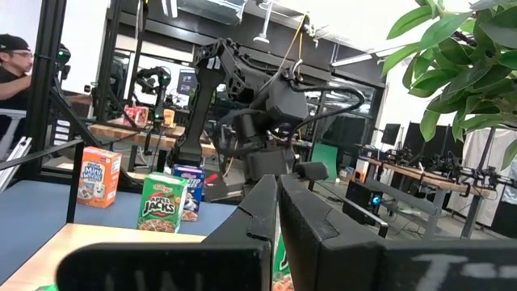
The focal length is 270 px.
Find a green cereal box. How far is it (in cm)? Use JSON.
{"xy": [164, 194], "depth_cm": 48.4}
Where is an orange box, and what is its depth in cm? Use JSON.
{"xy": [101, 161], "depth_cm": 56.9}
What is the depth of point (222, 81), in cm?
64.8
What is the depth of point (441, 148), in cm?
352.8
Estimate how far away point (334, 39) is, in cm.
496.6
